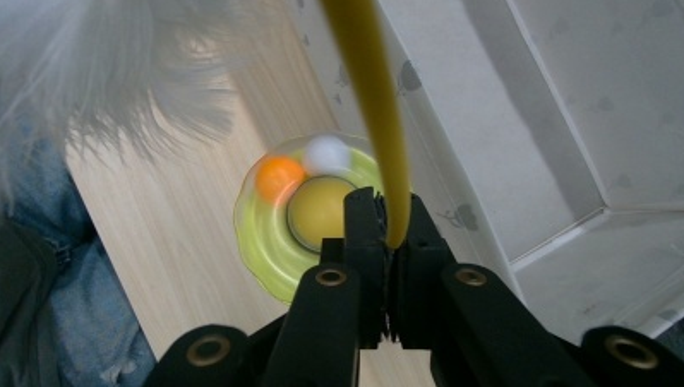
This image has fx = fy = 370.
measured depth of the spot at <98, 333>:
376 millimeters
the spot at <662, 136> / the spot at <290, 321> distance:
466 millimeters
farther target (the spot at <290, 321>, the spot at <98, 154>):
the spot at <98, 154>
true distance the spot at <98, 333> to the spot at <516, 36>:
583 millimeters
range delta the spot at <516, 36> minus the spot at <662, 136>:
90 millimeters
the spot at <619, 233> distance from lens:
392 millimeters
